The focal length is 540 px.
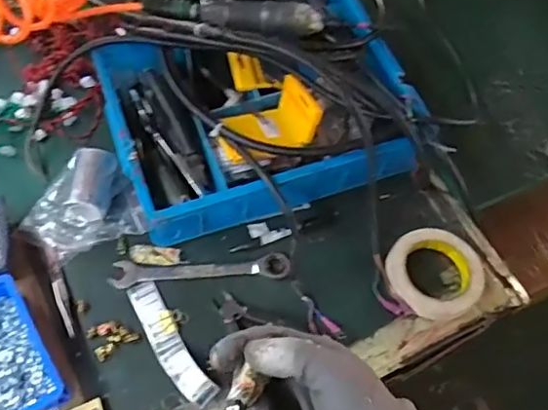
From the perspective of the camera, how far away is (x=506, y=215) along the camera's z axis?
1.117 meters

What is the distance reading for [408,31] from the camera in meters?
0.842

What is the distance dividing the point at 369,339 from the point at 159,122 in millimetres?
369

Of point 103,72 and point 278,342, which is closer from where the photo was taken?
point 278,342

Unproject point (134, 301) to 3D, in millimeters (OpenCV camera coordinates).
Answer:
(-161, 111, 619)

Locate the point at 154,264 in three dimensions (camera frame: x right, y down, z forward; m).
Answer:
(-0.143, 0.071, 0.643)

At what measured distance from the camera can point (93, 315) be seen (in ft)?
1.990

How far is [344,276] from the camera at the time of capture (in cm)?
67.2

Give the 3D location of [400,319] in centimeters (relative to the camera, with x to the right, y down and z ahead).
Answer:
(14.7, 13.5, 64.3)

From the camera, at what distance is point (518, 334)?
5.458ft

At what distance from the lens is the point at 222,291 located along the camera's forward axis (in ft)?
2.075

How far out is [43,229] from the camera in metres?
0.642

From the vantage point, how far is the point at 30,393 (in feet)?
1.801

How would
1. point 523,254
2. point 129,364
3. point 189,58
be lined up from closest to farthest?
1. point 129,364
2. point 189,58
3. point 523,254

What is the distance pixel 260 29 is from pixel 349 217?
0.267 m

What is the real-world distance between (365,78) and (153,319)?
39.4 cm

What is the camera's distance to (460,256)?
67.1cm

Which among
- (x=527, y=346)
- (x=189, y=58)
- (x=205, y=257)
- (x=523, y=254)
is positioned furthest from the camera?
(x=527, y=346)

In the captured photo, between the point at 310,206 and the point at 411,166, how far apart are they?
0.146 meters

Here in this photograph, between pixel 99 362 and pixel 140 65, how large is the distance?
0.380 m

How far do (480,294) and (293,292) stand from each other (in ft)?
0.710

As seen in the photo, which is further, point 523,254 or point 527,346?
point 527,346

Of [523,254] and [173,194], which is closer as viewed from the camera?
[173,194]
